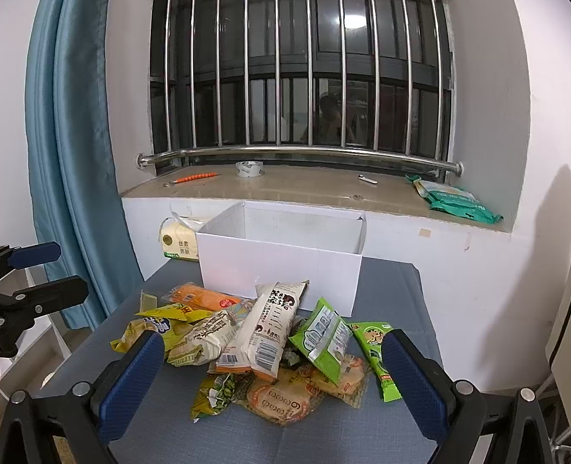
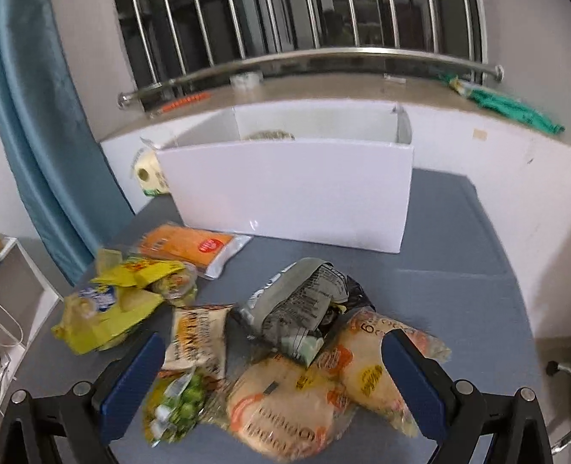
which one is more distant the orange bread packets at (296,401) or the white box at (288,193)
white box
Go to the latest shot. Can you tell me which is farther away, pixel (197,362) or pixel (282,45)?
pixel (282,45)
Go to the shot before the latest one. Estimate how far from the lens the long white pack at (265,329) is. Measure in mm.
280
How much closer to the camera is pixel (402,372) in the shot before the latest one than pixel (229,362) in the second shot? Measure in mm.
110
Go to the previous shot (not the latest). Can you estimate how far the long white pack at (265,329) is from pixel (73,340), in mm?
1204
